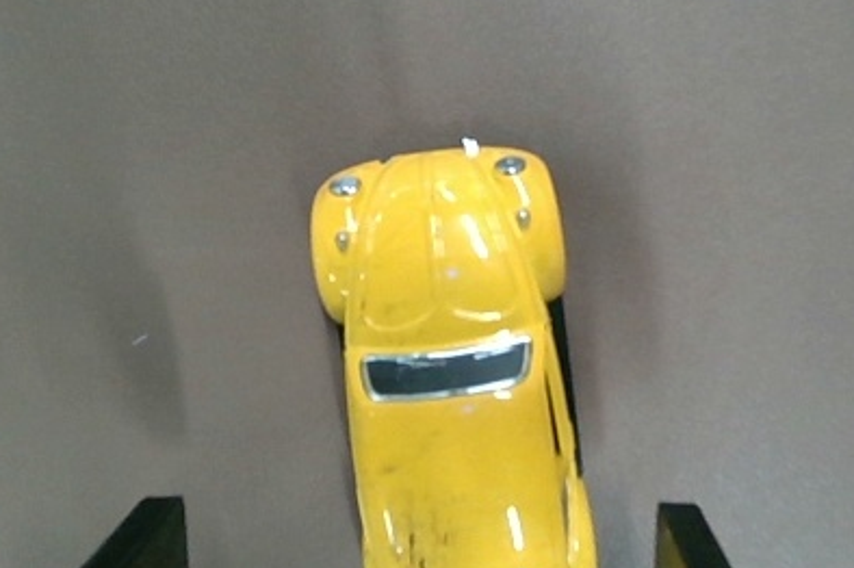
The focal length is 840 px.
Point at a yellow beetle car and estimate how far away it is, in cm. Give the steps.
Location: (438, 248)
Edges: (349, 429), (569, 393)
Size in the image = √((569 - 349)² + (429 - 393)²) = 223 px
Real size ≈ 4.0 cm
Distance from the camera = focal length × real size / size in the image = 840 × 4.0 / 223 = 15.1 cm
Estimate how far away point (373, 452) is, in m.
0.14
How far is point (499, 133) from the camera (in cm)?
17.3
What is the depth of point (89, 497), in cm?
18.0
